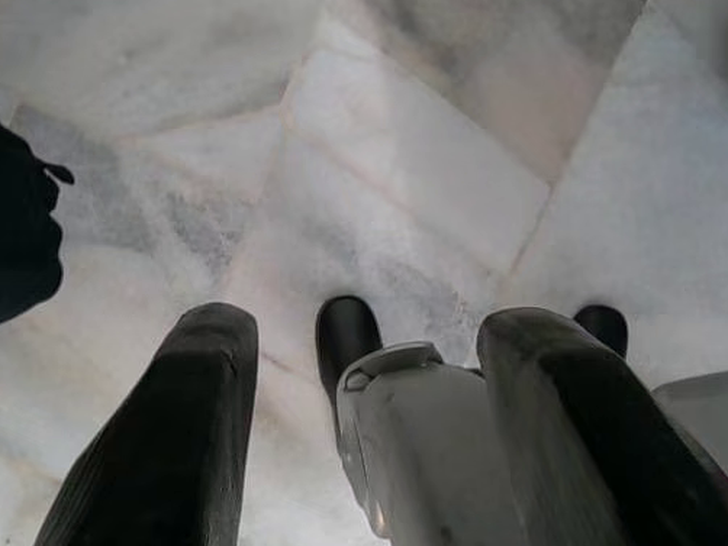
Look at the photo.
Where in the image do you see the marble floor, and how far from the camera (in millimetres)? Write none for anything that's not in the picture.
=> (414, 161), 639mm
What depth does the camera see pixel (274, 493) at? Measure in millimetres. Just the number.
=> 637
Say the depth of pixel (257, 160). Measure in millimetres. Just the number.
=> 617
